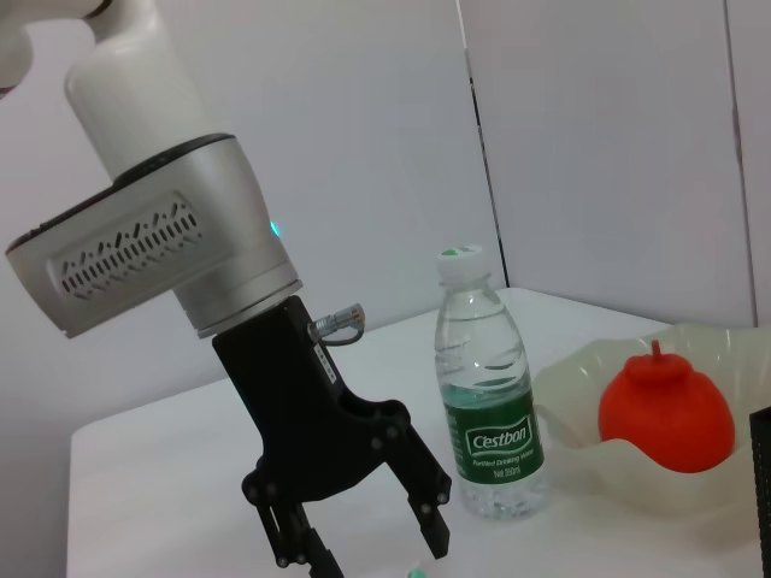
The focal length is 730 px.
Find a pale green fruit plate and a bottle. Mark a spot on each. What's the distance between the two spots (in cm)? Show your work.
Pale green fruit plate: at (578, 379), depth ≈ 56.5 cm
Bottle: at (488, 411), depth ≈ 45.5 cm
Gap in the image plane ≈ 8.4 cm
Depth gap = 56.5 - 45.5 = 11.0 cm
Distance = √(gap in the image plane² + depth gap²) = √(8.4² + 11.0²) = 13.8 cm
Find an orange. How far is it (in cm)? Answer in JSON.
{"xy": [665, 416], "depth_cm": 47.9}
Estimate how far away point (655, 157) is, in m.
0.73
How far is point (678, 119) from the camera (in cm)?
69.0
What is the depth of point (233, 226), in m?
0.33
